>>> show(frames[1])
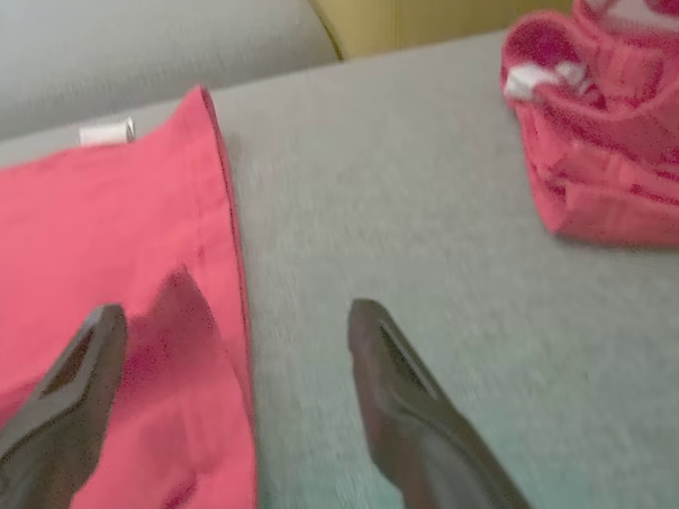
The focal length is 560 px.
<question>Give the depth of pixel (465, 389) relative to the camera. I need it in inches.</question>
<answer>Around 6.5 inches</answer>
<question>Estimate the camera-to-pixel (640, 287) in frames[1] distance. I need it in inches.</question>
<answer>Around 7.5 inches</answer>
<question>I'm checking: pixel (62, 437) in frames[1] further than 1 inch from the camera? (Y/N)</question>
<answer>Y</answer>
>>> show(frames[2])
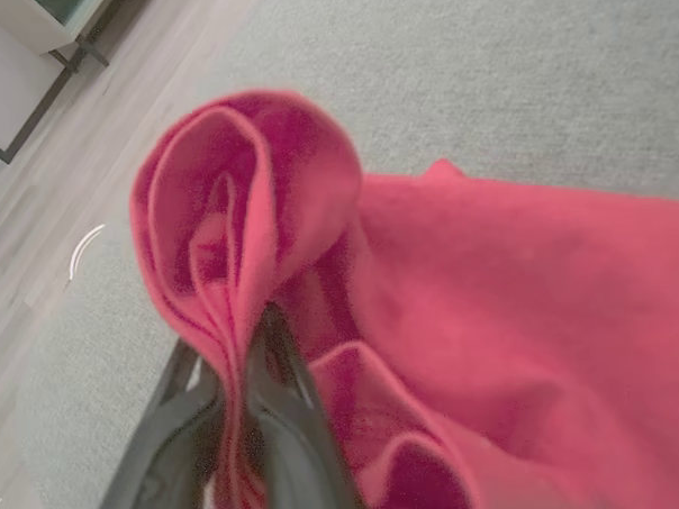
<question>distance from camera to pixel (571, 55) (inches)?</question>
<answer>Around 8.4 inches</answer>
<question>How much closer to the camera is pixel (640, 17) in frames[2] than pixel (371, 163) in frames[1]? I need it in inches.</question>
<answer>1.9 inches</answer>
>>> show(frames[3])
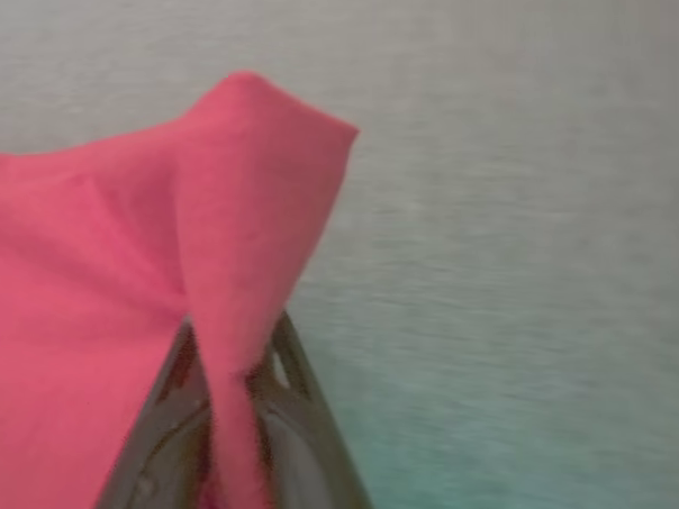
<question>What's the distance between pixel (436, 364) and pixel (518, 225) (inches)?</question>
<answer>Around 2.0 inches</answer>
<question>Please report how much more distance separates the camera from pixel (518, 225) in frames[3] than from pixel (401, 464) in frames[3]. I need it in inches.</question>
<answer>Around 1.5 inches</answer>
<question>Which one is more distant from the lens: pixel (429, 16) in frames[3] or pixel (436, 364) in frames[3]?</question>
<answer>Pixel (429, 16) in frames[3]</answer>
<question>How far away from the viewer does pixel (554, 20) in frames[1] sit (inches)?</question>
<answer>Around 9.7 inches</answer>
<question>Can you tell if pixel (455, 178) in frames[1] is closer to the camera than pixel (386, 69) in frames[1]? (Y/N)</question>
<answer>Y</answer>
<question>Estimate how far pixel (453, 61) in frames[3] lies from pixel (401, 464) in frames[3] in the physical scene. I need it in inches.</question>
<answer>Around 5.8 inches</answer>
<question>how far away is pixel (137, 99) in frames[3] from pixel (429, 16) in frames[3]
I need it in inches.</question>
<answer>Around 4.8 inches</answer>
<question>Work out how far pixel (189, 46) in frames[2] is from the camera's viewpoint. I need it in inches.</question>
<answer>Around 61.2 inches</answer>
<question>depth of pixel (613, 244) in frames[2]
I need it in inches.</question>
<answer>Around 5.9 inches</answer>
